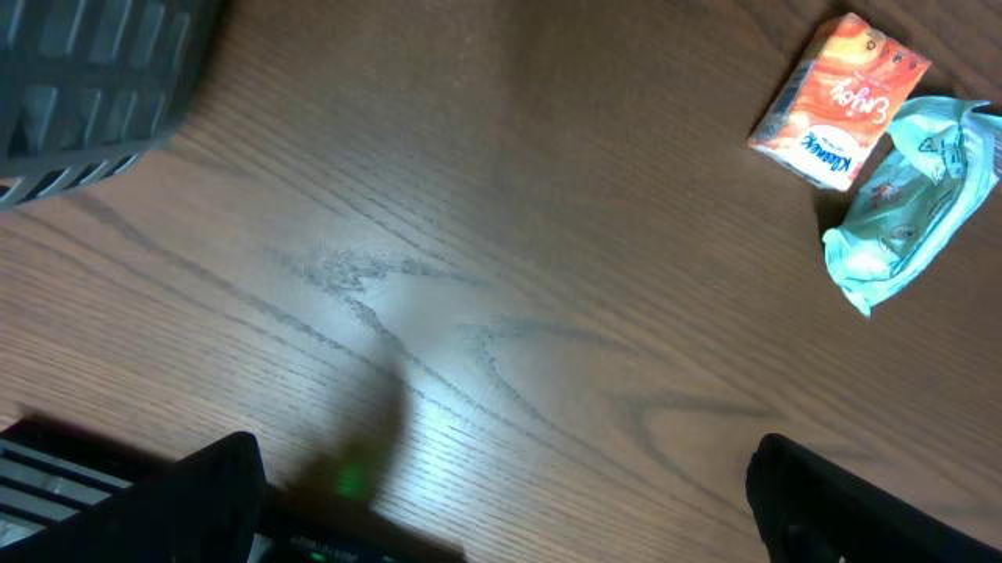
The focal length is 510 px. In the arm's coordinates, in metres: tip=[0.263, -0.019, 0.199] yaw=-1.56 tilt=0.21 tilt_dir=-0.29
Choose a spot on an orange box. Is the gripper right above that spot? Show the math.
Orange box: pixel (857, 72)
Spot straight below the gripper: (480, 245)
Gap right in the picture ≈ 0.188 m
Gap up in the picture ≈ 0.095 m
Picture right, in the arm's axes = (cos(yaw), sin(yaw)) = (cos(-1.56), sin(-1.56)) = (0.011, -1.000)
Picture up, in the arm's axes = (-sin(yaw), cos(yaw)) = (1.000, 0.011)
Move = gap right × picture right + gap up × picture up = 0.188 × (0.011, -1.000) + 0.095 × (1.000, 0.011) = (0.097, -0.187) m
Target = tip + move = (0.263, -0.019) + (0.097, -0.187) = (0.360, -0.206) m
Distance to move = √(0.097² + (-0.187)²) = 0.211 m
Lined up (within 0.02 m)? 0.211 ≥ 0.02, so no
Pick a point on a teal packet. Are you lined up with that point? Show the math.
Teal packet: pixel (930, 185)
Spot straight below the gripper: (480, 245)
Gap right in the picture ≈ 0.237 m
Gap up in the picture ≈ 0.040 m
Picture right, in the arm's axes = (cos(yaw), sin(yaw)) = (cos(-1.56), sin(-1.56)) = (0.011, -1.000)
Picture up, in the arm's axes = (-sin(yaw), cos(yaw)) = (1.000, 0.011)
Move = gap right × picture right + gap up × picture up = 0.237 × (0.011, -1.000) + 0.040 × (1.000, 0.011) = (0.043, -0.237) m
Target = tip + move = (0.263, -0.019) + (0.043, -0.237) = (0.306, -0.256) m
Distance to move = √(0.043² + (-0.237)²) = 0.241 m
Lined up (within 0.02 m)? 0.241 ≥ 0.02, so no
